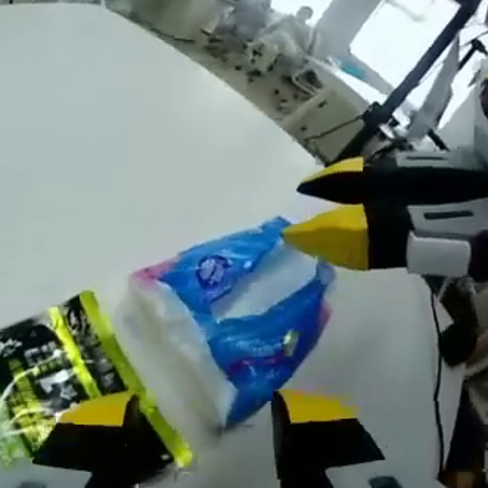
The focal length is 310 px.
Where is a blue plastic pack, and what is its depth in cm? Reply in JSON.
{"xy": [245, 267], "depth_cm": 17.2}
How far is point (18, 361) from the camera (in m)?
0.142
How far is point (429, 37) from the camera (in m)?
2.493
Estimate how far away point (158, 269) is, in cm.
16.7
